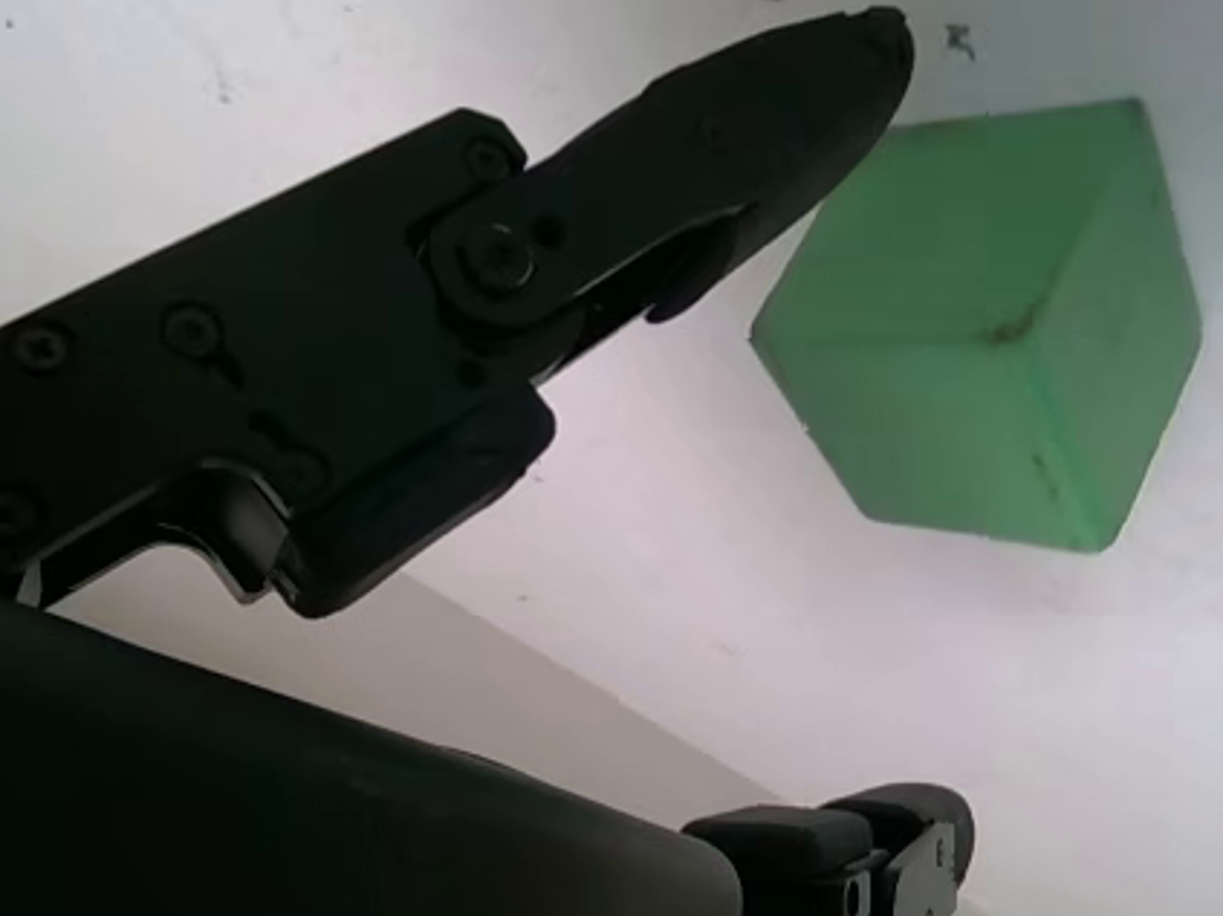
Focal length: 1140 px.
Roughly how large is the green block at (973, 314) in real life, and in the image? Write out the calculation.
Actual size ≈ 6.7 cm
Endpoints: (951, 122), (1000, 535)
Size in pixels = √((1000 − 951)² + (535 − 122)²) = 416 px
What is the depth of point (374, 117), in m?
0.263
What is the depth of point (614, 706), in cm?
70.8
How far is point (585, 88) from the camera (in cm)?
22.1
